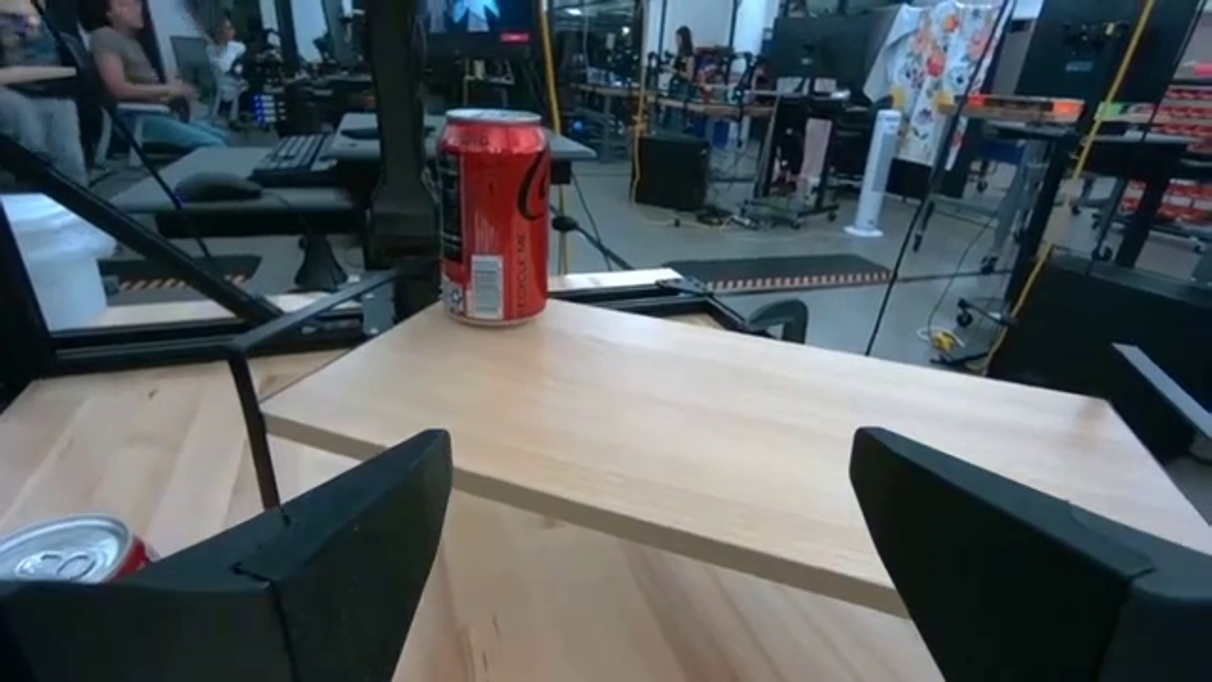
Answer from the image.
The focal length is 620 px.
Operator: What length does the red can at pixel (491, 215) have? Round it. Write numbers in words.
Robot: twelve centimetres
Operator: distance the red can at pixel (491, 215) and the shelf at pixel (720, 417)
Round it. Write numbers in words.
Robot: seventeen centimetres
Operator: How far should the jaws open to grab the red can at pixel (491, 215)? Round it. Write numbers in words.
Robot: six centimetres
